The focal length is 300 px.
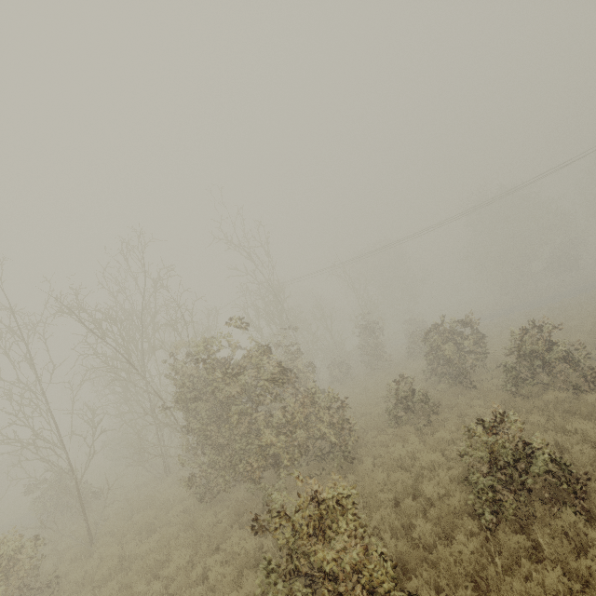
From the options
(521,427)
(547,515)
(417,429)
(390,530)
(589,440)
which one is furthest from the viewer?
(417,429)

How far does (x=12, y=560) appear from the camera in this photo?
28.2 ft

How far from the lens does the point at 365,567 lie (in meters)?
4.90

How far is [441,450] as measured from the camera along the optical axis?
383 inches

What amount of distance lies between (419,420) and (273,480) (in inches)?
250

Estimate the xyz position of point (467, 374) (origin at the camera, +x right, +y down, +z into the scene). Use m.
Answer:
(7.97, 3.62, 14.05)

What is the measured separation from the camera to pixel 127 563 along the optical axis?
9508 mm

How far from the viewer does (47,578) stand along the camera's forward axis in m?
9.73

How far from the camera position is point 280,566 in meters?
5.12

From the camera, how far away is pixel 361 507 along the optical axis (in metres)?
8.24

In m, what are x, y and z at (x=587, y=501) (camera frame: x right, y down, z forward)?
(5.61, 3.95, 5.78)

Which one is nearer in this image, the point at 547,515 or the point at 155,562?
the point at 547,515

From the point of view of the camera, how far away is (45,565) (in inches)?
421

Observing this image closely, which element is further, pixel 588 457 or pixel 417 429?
pixel 417 429

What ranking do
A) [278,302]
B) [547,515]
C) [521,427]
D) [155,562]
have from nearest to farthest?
[547,515]
[521,427]
[155,562]
[278,302]

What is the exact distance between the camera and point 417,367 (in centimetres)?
2059

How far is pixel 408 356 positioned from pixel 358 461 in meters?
15.8

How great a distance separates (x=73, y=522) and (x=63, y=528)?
38cm

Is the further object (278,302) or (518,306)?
(518,306)

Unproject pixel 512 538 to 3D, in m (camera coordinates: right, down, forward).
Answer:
(4.09, 4.59, 5.68)

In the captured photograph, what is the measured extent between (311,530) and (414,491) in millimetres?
4812

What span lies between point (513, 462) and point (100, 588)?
1200 centimetres
